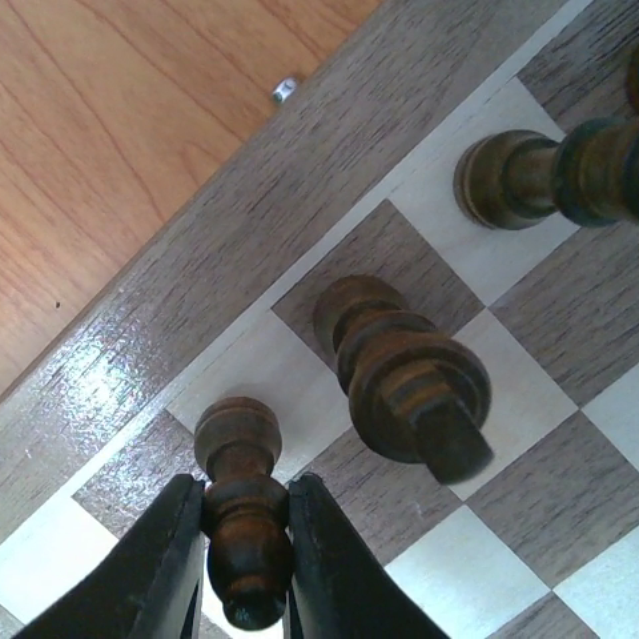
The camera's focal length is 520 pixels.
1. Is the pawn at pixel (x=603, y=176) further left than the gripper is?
No.
